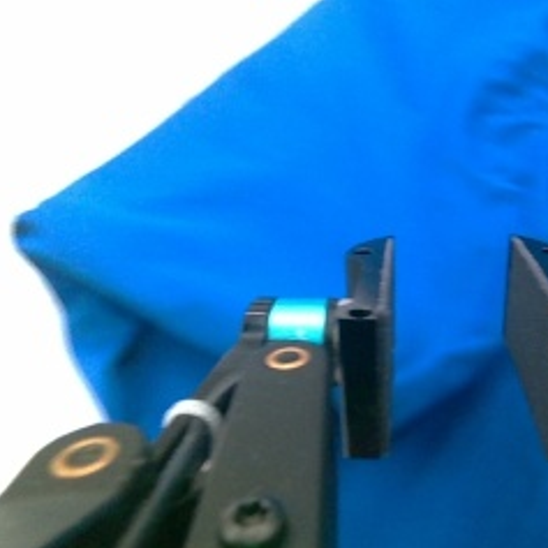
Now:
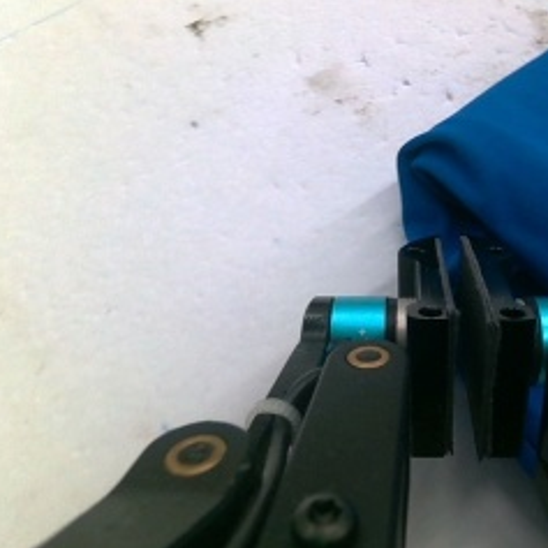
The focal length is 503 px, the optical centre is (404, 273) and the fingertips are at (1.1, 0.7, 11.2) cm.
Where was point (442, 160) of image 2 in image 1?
[42, 242]
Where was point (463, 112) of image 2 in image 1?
[66, 193]
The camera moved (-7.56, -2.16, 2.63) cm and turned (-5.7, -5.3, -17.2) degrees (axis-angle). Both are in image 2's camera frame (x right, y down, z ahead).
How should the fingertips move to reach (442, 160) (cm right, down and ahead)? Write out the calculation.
Same point in image 1: (42, 242)
Lens distortion: small
With the camera's turn undone = (42, 242) rotated by (5.7, 5.3, 17.2) degrees = (132, 100)
Disparity in x = 132 - 442 = -310 px
Pixels from centre = 132 - 404 = -272 px
Depth = (focal length × move right - pixels from centre × move ahead) / disparity = (503 × (-7.56) - (-272) × 2.63) / (-310) = (-3802.68 - (-715.36)) / (-310) = -3087.32 / (-310) = 10.0 cm
Right of the camera = (x - centre x) × depth / focal length = (442 - 404) × 10.0 / 503 = 0.8 cm
Down from the camera = (y - centre y) × depth / focal length = (160 - 273) × 10.0 / 503 = -2.2 cm
From the fingertips = (right, down, depth) - fingertips = (0.8, -2.2, 10.0) - (1.1, 0.7, 11.2) = (-0.3, -2.9, -1.2) cm
Between the fingers? no
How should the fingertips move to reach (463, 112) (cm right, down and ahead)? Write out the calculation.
Same point in image 1: (66, 193)
Lens distortion: small
With the camera's turn undone = (66, 193) rotated by (5.7, 5.3, 17.2) degrees = (165, 59)
Disparity in x = 165 - 463 = -298 px
Pixels from centre = 165 - 404 = -239 px
Depth = (focal length × move right - pixels from centre × move ahead) / disparity = (503 × (-7.56) - (-239) × 2.63) / (-298) = (-3802.68 - (-628.57)) / (-298) = -3174.11 / (-298) = 10.7 cm
Right of the camera = (x - centre x) × depth / focal length = (463 - 404) × 10.7 / 503 = 1.3 cm
Down from the camera = (y - centre y) × depth / focal length = (112 - 273) × 10.7 / 503 = -3.4 cm
From the fingertips = (right, down, depth) - fingertips = (1.3, -3.4, 10.7) - (1.1, 0.7, 11.2) = (0.2, -4.1, -0.5) cm
Between the fingers? no
